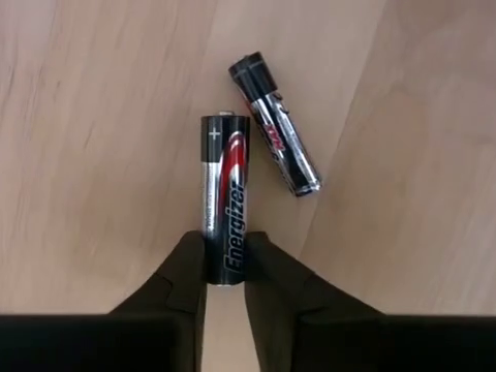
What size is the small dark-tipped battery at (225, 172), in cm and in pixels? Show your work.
True size ~ 4.4 cm
Opposite edges: (225, 112), (225, 284)
Size in pixels = 284 - 112 = 172 px
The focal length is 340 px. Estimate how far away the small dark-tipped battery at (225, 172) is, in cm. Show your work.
Distance from the camera = focal length * true size / size in pixels = 340 * 4.4 / 172 = 8.7 cm
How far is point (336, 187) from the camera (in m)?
0.09
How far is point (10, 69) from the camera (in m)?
0.09
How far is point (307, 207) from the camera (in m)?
0.09
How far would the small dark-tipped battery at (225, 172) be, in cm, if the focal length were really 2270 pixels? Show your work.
Distance from the camera = focal length * true size / size in pixels = 2270 * 4.4 / 172 = 58.1 cm
